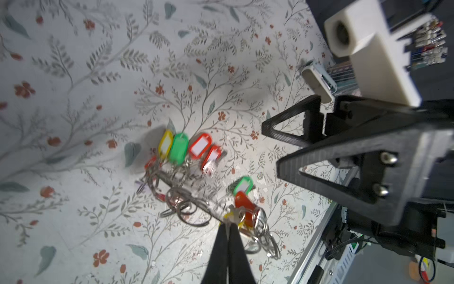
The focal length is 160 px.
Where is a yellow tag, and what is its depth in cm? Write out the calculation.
Position in the image: (166, 142)
Edge pixels: (160, 157), (170, 131)
Size in pixels = sqrt((170 - 160)^2 + (157 - 131)^2) = 28 px
True size ≈ 3.9 cm
Distance from the camera = focal length * true size / size in pixels = 160 * 3.9 / 28 = 22.3 cm
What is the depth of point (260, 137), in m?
0.32
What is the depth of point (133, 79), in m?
0.23
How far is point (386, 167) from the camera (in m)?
0.10
